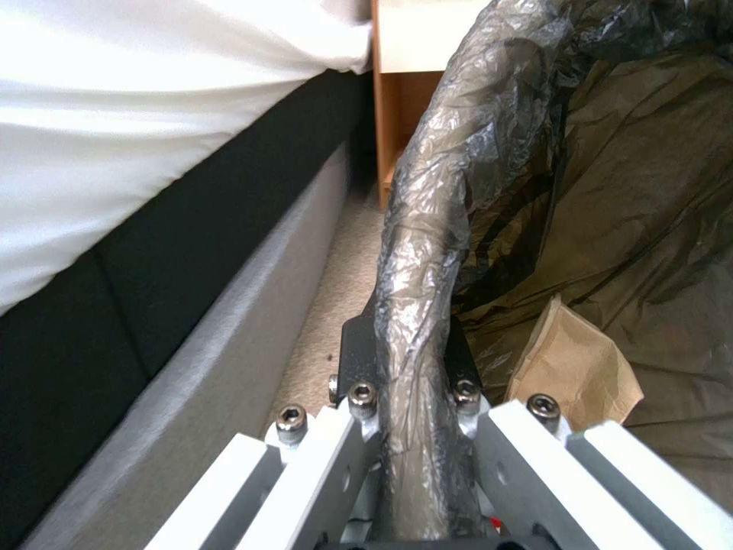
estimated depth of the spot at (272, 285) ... 538 mm
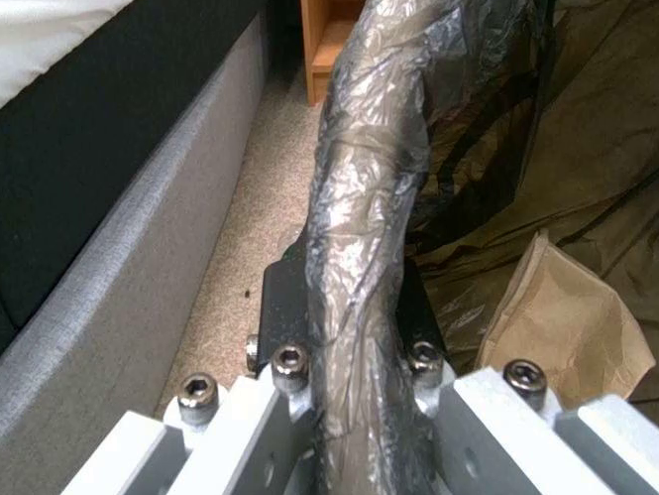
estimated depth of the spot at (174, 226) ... 551 mm
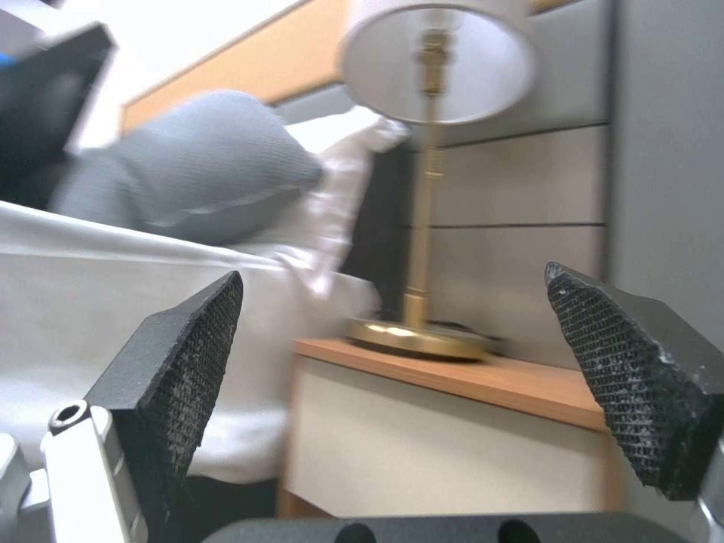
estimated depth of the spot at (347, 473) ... 487 mm
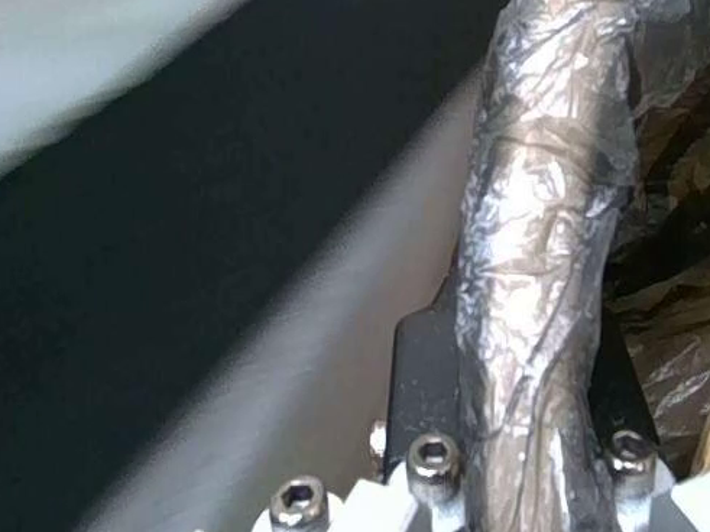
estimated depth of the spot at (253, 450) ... 250 mm
